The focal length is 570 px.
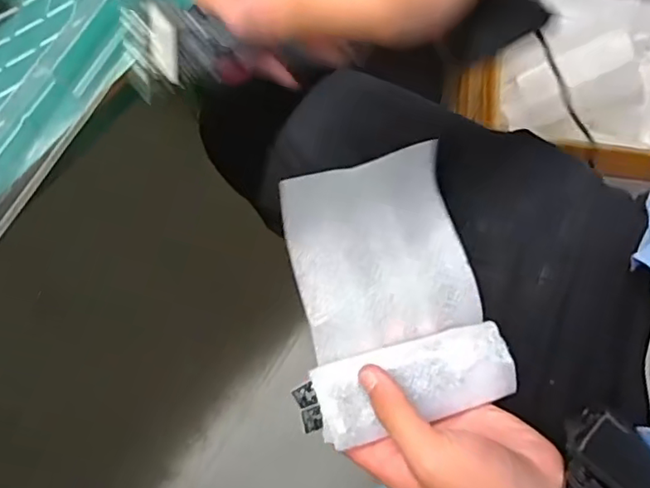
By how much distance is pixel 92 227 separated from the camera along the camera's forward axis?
115.3 cm

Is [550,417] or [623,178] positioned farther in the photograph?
[623,178]

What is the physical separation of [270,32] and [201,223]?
104.8 cm

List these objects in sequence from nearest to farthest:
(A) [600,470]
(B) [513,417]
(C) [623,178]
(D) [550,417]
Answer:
(A) [600,470] < (B) [513,417] < (D) [550,417] < (C) [623,178]

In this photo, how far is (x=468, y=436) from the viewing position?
1.107ft

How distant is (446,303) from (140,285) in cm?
89.1

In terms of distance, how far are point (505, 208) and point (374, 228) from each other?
0.390ft

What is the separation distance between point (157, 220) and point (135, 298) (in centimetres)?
17.7

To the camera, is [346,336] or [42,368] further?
[42,368]

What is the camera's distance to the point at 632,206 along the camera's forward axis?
17.75 inches

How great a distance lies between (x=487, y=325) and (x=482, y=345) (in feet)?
0.053

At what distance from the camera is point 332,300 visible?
37.3cm

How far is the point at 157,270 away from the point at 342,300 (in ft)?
2.876

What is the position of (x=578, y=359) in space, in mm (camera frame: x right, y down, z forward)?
(178, 80, 423)

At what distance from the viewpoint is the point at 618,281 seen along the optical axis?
0.424 meters

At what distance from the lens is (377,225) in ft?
1.257

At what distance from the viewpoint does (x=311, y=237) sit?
14.78 inches

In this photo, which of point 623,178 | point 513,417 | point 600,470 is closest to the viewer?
point 600,470

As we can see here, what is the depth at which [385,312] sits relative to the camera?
1.235 ft

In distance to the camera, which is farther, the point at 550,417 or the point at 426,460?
the point at 550,417

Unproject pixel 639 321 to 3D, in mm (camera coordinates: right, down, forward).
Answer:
(218, 52, 416)

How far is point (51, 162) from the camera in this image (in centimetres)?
27.4

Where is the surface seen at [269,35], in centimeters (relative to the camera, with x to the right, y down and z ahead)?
(-2.2, -8.1, 21.2)
